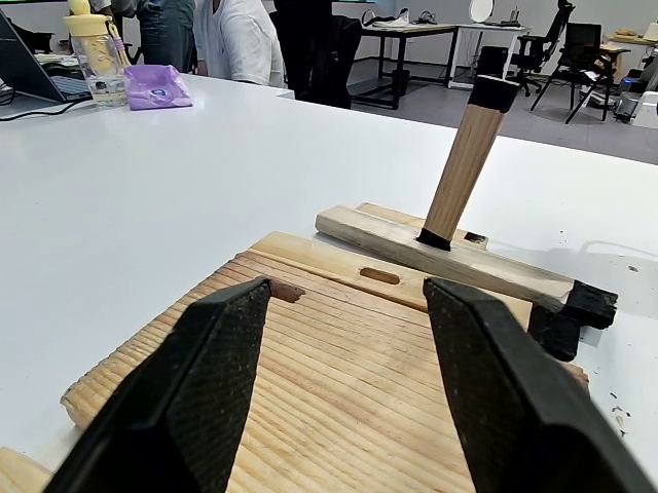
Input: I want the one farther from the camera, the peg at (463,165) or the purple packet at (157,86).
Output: the purple packet
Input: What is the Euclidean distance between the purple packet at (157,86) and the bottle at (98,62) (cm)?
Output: 11.1 cm
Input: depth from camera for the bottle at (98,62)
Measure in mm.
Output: 601 mm
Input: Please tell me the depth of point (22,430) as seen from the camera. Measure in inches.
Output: 6.6 in
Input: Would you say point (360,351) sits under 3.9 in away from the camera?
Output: no
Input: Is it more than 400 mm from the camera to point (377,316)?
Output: no
